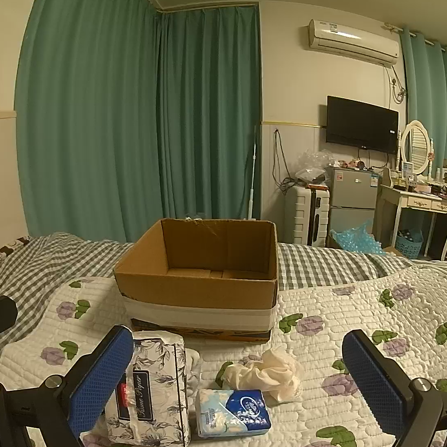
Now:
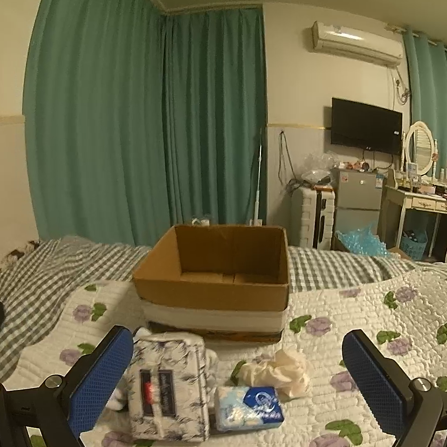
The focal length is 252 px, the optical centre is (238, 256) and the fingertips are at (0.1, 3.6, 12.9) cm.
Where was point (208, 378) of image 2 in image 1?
[190, 380]
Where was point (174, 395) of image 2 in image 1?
[151, 398]
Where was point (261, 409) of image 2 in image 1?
[246, 415]
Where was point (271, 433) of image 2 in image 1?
[256, 440]
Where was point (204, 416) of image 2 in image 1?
[183, 421]
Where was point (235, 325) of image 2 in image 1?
[221, 323]
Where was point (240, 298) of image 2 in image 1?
[228, 295]
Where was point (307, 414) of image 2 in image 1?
[296, 419]
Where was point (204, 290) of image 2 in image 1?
[190, 286]
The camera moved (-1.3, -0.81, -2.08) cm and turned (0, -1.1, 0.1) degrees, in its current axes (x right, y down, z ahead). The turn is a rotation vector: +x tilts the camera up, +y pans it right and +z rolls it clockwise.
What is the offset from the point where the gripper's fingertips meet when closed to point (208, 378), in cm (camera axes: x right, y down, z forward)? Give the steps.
Same point in image 1: (190, 380)
Lens distortion: too large to triangulate
Depth by eye ≈ 28.4 cm
Right of the camera ≈ -3.7 cm
Down from the camera ≈ 15.1 cm
Offset = (right, down, depth) - fingertips = (-3.7, 15.1, 28.4) - (0.1, 3.6, 12.9) = (-3.8, 11.5, 15.5) cm
Between the fingers? no
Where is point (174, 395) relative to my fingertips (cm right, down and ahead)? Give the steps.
Same point in image 1: (151, 398)
Lens distortion: too large to triangulate
Depth by eye ≈ 21.9 cm
Right of the camera ≈ -6.4 cm
Down from the camera ≈ 13.9 cm
Offset = (right, down, depth) - fingertips = (-6.4, 13.9, 21.9) - (0.1, 3.6, 12.9) = (-6.5, 10.3, 9.0) cm
Between the fingers? no
